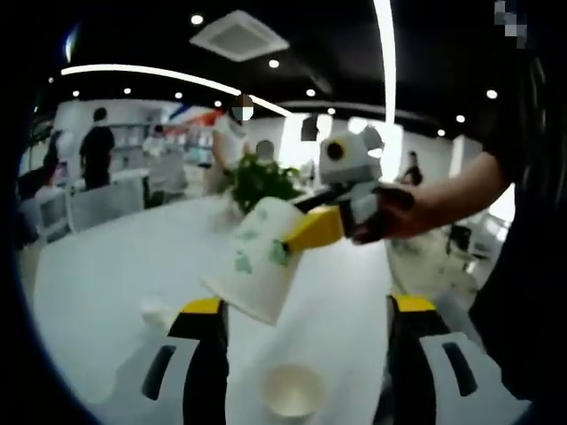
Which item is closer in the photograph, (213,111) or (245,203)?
(245,203)

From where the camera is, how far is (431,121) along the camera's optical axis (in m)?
3.548

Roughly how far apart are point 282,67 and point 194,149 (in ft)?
9.304

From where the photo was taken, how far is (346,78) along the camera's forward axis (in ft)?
9.714

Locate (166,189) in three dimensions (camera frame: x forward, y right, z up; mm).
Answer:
(1929, -1764, 372)

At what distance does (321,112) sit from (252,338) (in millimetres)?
5874

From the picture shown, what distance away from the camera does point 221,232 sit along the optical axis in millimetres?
722

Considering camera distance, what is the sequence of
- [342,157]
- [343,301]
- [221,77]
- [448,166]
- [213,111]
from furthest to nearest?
[213,111]
[448,166]
[221,77]
[343,301]
[342,157]

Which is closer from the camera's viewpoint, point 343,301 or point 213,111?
point 343,301

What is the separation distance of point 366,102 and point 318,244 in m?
4.976

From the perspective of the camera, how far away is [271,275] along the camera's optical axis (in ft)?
0.410

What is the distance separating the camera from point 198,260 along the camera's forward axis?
50.8 centimetres

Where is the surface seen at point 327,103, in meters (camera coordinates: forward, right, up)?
(4.217, 0.620, 2.981)

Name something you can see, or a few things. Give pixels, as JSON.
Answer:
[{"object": "white table", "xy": [106, 275]}]

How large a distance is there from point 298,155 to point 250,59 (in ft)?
10.733

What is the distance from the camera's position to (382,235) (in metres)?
0.250

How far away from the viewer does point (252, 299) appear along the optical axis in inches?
4.46

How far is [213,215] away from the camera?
88.7 cm
